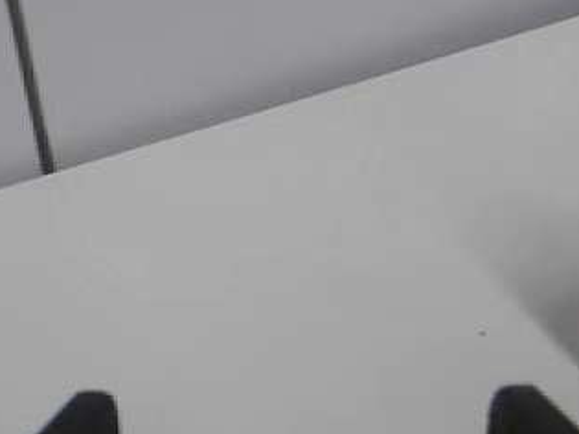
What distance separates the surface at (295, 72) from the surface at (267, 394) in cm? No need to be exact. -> ~24 cm
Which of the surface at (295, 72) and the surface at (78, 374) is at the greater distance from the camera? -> the surface at (295, 72)
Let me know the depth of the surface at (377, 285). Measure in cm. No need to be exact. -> ~39 cm
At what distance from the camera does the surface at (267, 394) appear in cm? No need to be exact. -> ~34 cm
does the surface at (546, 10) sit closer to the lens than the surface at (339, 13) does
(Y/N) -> N
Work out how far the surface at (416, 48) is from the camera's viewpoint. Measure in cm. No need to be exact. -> ~56 cm
